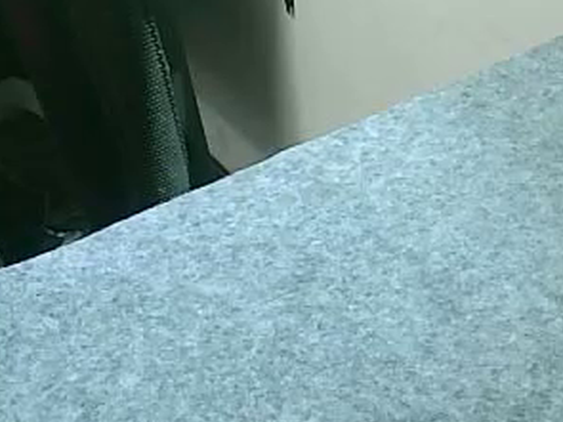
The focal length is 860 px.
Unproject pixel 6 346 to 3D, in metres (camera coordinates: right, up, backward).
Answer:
(-0.126, -0.063, -0.412)

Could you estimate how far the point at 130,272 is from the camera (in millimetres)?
443

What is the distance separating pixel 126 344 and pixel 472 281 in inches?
6.34

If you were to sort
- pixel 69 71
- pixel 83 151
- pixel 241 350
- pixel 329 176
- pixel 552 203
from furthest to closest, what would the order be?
pixel 83 151 → pixel 69 71 → pixel 329 176 → pixel 552 203 → pixel 241 350

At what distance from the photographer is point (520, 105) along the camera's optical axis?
0.504m

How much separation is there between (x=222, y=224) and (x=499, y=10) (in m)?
0.457

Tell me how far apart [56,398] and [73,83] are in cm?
96.3

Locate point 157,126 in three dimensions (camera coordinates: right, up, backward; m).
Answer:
(-0.174, 0.117, -1.278)

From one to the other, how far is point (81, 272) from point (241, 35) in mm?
1052

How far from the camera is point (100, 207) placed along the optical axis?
1.426 m

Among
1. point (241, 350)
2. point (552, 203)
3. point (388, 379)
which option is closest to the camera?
point (388, 379)

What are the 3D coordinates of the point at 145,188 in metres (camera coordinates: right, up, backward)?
(-0.205, 0.033, -1.361)

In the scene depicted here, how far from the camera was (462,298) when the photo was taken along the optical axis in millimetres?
384

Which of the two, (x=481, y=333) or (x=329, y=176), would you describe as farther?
(x=329, y=176)

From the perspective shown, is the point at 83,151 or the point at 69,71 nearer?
the point at 69,71

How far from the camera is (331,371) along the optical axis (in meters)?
0.363

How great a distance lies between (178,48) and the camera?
1250 millimetres

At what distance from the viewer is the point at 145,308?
1.370ft

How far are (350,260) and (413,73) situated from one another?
2.011 ft

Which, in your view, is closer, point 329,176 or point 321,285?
point 321,285

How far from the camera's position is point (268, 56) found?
4.560 feet

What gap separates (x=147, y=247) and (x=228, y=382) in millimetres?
113

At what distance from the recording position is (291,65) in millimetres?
1323
